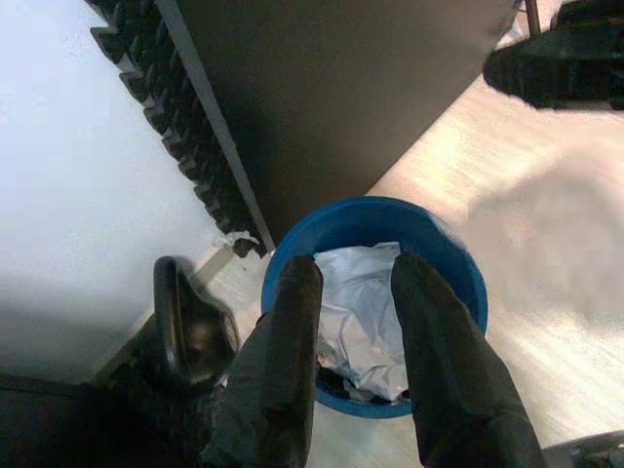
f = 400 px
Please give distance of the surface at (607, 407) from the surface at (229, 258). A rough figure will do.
Going straight from the surface at (607, 407) to the surface at (229, 258) covers 741 mm.
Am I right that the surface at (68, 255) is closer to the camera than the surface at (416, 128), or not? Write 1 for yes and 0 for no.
1
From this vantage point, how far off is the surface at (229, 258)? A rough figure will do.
The estimated depth of the surface at (229, 258) from the camera is 838 mm.
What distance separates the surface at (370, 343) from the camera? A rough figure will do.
The z-distance from the camera to the surface at (370, 343) is 632 mm.
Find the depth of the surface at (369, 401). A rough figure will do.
The camera sees the surface at (369, 401) at a depth of 585 mm.
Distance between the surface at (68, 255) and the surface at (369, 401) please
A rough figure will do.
Measured point to point, the surface at (68, 255) and the surface at (369, 401) are 473 mm apart.
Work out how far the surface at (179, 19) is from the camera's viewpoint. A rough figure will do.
The estimated depth of the surface at (179, 19) from the camera is 324 mm.
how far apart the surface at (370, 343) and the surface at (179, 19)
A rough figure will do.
distance from the surface at (370, 343) to the surface at (179, 19) is roughly 506 mm
